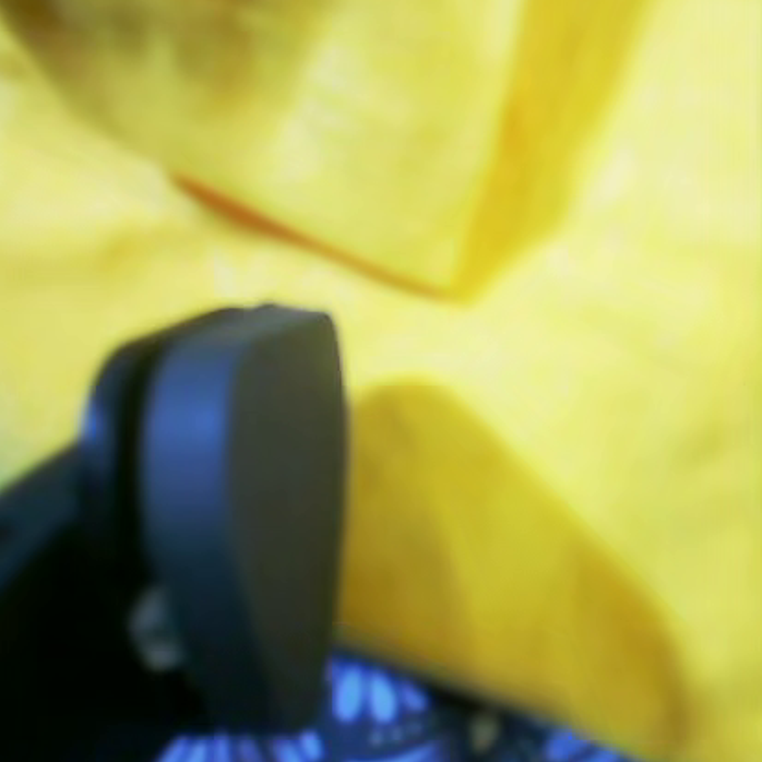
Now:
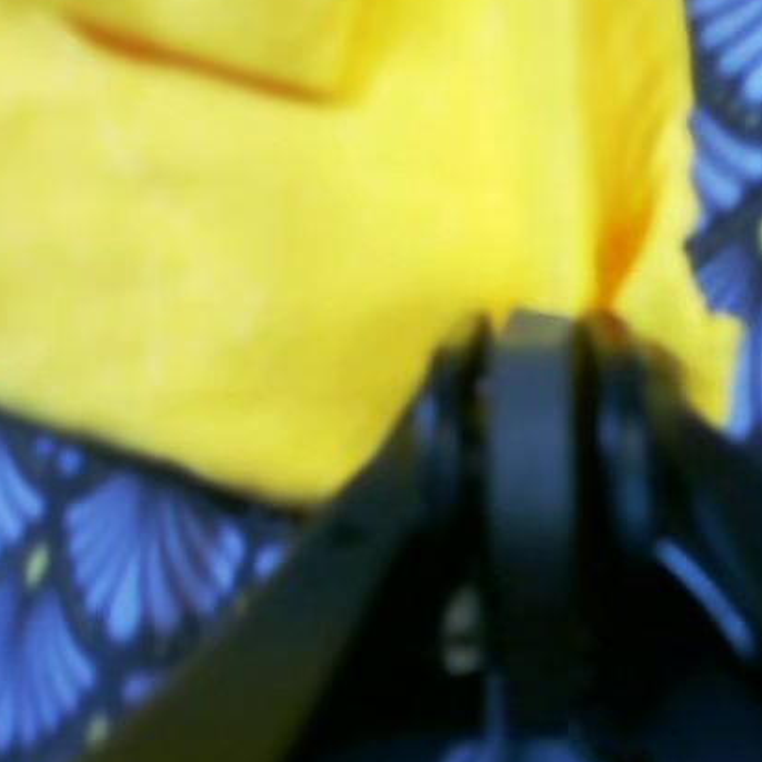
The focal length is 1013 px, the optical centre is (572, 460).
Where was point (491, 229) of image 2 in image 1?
[591, 478]
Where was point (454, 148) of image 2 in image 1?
[559, 385]
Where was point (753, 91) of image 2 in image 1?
out of view
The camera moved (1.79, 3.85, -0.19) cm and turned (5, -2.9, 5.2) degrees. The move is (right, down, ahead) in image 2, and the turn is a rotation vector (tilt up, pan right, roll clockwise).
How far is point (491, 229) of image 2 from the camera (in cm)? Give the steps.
Same point in image 1: (591, 478)
Lens distortion: small
Corrected for the turn = (591, 478) rotated by (-5, 2.9, -5.2) degrees = (648, 563)
Disparity in y = 563 - 229 = 334 px
Pixels from centre = 563 - 460 = 103 px
Depth = (focal length * move down - pixels from centre * move ahead) / disparity = (1013 * 3.85 - 103 * (-0.19)) / 334 = (3900.05 - (-19.57)) / 334 = 3919.62 / 334 = 11.7 cm
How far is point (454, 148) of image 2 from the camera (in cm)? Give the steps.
Same point in image 1: (559, 385)
Lens distortion: small
Corrected for the turn = (559, 385) rotated by (-5, 2.9, -5.2) degrees = (607, 473)
Disparity in y = 473 - 148 = 325 px
Pixels from centre = 473 - 460 = 13 px
Depth = (focal length * move down - pixels from centre * move ahead) / disparity = (1013 * 3.85 - 13 * (-0.19)) / 325 = (3900.05 - (-2.47)) / 325 = 3902.52 / 325 = 12.0 cm
